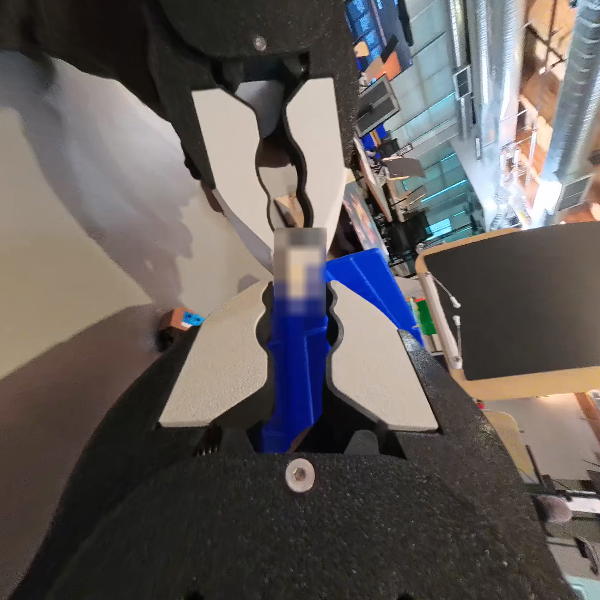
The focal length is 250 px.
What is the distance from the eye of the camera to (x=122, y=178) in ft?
0.69

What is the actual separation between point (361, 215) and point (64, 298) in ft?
1.83

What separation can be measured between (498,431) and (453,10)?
701.6cm

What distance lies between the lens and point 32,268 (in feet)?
0.48

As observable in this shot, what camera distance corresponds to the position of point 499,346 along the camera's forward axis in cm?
47.6

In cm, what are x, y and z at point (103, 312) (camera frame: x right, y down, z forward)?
(-13.2, 0.9, 16.9)

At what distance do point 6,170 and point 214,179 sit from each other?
14.0 cm

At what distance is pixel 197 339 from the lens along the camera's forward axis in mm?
87

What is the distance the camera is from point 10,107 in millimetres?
163

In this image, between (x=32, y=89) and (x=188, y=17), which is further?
(x=32, y=89)

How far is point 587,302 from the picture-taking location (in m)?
0.47

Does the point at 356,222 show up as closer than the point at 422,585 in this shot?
No

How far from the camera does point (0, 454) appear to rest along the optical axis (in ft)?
0.39

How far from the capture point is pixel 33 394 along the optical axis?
0.13 metres

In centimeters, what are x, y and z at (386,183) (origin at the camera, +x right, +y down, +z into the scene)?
(150.8, -203.2, 439.4)

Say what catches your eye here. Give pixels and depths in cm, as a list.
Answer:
- black-backed chair [503,308]: 49.8 cm

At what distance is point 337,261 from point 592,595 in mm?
8022

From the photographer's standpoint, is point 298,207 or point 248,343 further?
point 298,207
